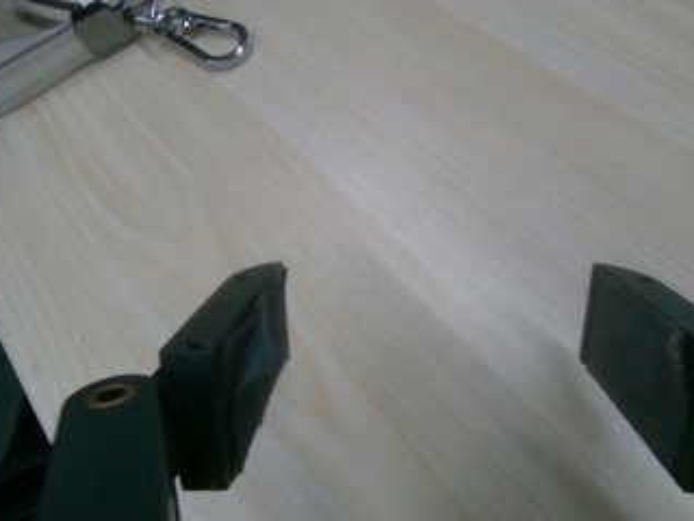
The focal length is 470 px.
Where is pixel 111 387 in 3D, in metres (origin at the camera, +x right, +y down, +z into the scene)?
(-0.032, 0.017, 0.067)

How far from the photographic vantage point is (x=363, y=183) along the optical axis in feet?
0.500

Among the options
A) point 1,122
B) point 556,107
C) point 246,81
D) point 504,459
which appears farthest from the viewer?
point 1,122

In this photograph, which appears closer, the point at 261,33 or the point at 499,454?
the point at 499,454

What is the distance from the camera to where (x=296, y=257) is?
0.481 ft

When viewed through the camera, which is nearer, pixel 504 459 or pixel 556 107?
pixel 504 459

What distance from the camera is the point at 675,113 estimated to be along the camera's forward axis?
13.7cm

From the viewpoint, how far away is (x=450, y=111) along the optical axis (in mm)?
156

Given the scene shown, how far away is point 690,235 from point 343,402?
0.346ft

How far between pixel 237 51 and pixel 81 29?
6.4 cm

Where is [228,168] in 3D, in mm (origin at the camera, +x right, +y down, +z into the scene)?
(-40, -32, 167)

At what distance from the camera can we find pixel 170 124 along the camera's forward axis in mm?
183

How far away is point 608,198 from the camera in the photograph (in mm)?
131

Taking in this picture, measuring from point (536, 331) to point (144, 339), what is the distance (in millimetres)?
114

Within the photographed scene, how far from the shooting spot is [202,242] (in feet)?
0.514

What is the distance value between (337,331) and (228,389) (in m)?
0.065

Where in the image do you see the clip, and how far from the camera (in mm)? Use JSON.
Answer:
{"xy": [202, 37], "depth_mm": 200}

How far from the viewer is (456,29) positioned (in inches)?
6.75
